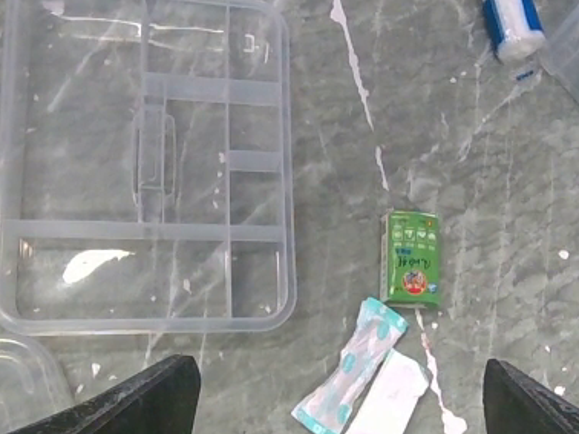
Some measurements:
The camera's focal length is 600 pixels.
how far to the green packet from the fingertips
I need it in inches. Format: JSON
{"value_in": 9.0}
